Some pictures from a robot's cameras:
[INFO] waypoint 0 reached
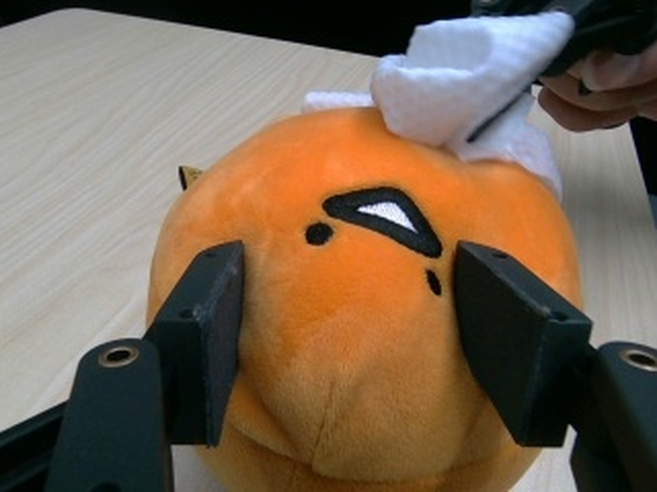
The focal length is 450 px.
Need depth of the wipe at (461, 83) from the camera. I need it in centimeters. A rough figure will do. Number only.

12

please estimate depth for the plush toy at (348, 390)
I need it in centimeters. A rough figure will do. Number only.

8

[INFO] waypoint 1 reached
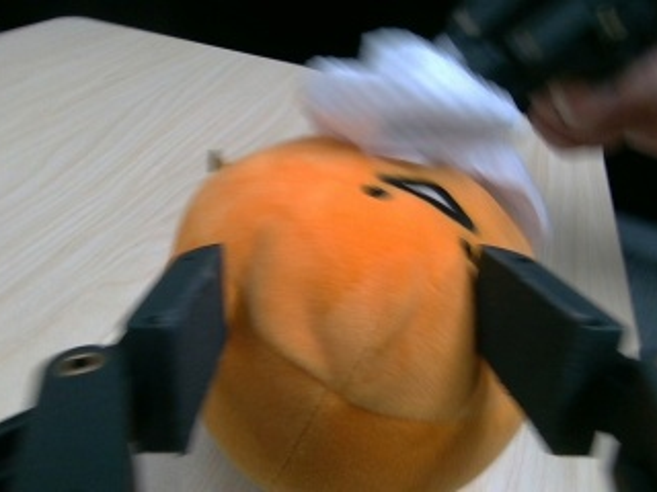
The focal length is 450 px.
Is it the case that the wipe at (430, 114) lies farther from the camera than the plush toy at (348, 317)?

Yes.

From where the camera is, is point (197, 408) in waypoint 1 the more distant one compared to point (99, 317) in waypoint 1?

No.

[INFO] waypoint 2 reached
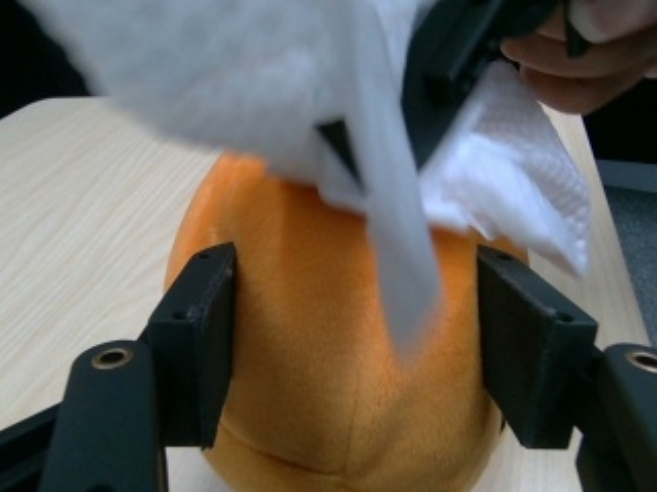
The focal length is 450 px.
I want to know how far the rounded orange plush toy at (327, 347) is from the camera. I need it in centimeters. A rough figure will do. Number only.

8

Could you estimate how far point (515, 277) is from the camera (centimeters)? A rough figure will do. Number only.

8

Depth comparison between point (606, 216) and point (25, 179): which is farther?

point (25, 179)

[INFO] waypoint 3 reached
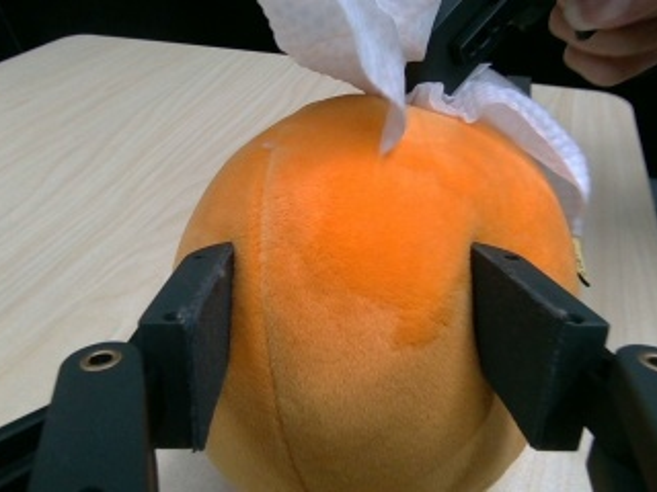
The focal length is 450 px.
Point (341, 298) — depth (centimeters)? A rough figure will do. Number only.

10

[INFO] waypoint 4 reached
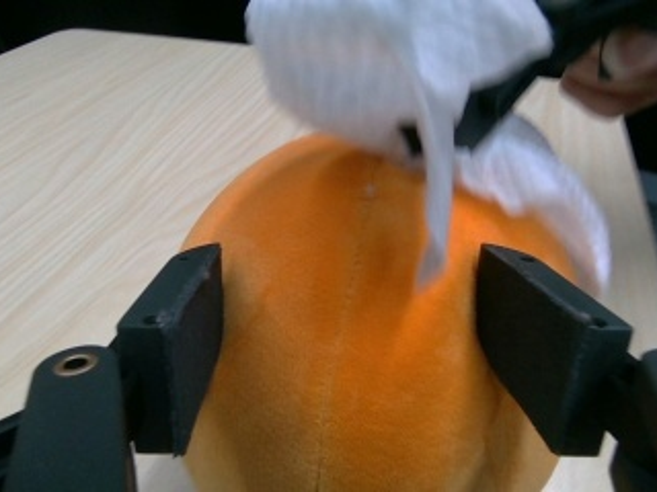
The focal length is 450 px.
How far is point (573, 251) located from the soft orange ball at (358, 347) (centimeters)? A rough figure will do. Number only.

7

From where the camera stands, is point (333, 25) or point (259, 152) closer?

point (333, 25)

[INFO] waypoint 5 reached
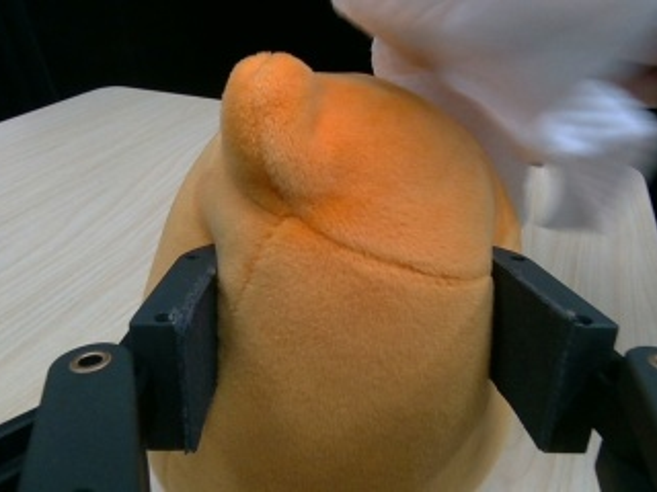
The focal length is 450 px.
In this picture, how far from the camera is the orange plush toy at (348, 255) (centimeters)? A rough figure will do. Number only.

7

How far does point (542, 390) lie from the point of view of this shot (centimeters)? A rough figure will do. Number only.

7

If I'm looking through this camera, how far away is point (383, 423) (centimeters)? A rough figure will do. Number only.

7

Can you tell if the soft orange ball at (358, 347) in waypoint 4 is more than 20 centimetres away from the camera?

No.

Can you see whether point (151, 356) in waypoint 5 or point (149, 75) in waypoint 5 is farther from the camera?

point (149, 75) in waypoint 5

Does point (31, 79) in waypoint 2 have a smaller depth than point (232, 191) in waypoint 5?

No.

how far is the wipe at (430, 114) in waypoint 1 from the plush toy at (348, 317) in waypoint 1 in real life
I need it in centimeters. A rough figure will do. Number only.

7

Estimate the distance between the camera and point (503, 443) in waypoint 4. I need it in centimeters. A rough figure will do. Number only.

9

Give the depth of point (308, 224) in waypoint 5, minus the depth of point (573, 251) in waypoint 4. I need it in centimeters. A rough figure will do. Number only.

-4

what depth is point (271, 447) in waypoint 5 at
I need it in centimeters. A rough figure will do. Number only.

8

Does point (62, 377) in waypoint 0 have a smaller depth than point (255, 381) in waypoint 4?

No.

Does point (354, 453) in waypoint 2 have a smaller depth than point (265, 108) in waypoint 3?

Yes.

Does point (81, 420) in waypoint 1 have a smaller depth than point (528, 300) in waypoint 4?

Yes.

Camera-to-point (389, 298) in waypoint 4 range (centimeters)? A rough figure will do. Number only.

9

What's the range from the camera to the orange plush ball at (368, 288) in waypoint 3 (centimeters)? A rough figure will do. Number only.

10

